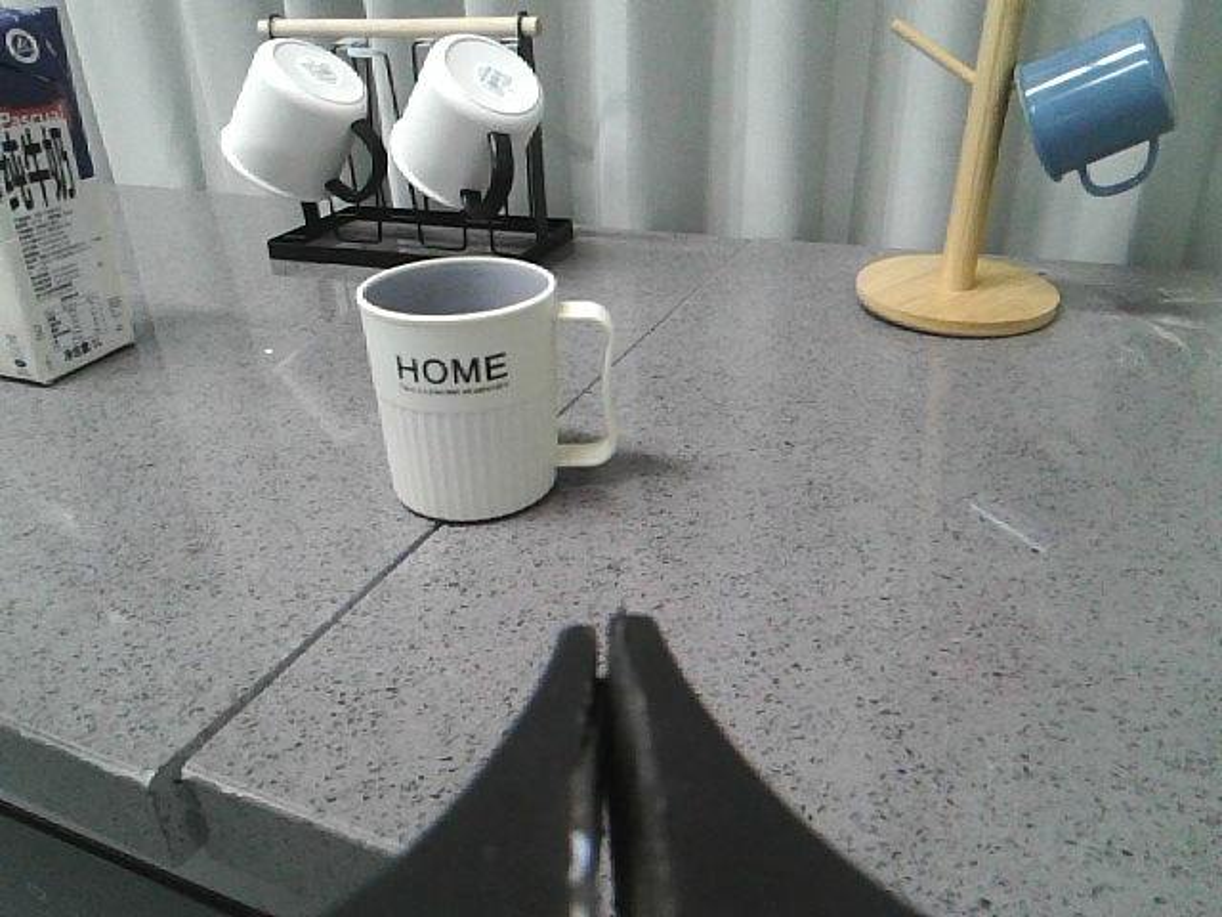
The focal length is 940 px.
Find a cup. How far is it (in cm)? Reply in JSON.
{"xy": [466, 390], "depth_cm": 37.3}
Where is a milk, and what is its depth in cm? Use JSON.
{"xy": [58, 211], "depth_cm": 54.0}
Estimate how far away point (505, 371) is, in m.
0.375
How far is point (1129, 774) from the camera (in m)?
0.278
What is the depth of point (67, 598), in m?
0.370
